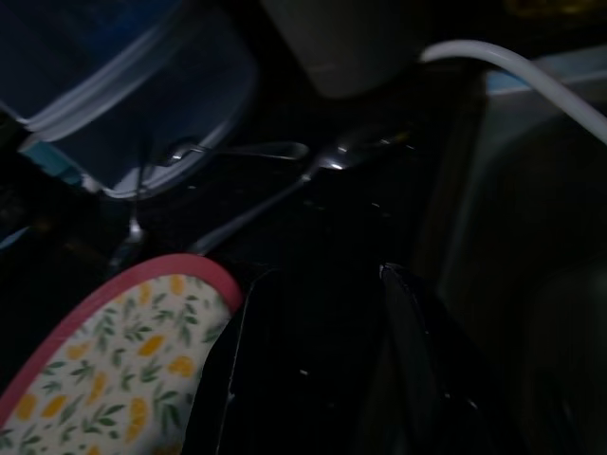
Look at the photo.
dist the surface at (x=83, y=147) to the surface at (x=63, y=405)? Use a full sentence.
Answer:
A string stretched from the surface at (x=83, y=147) to the surface at (x=63, y=405) would measure 256 mm.
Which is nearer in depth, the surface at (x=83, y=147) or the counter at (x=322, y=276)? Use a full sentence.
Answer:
Weighing the surface at (x=83, y=147) against the counter at (x=322, y=276) for camera distance, the nearer is the counter at (x=322, y=276).
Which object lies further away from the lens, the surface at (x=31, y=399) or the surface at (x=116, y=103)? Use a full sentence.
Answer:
Between the surface at (x=31, y=399) and the surface at (x=116, y=103), the one lying at greater depth is the surface at (x=116, y=103).
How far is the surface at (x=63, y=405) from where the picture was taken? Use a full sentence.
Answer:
The estimated depth of the surface at (x=63, y=405) from the camera is 242 mm.
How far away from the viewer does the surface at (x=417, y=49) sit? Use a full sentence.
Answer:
The surface at (x=417, y=49) lies at roughly 285 mm from the camera.
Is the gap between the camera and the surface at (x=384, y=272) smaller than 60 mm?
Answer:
no
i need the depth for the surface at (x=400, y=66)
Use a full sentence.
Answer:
The surface at (x=400, y=66) lies at roughly 287 mm from the camera.
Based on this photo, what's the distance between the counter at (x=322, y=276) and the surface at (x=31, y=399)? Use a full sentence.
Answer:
The distance separating the counter at (x=322, y=276) and the surface at (x=31, y=399) is roughly 221 mm.
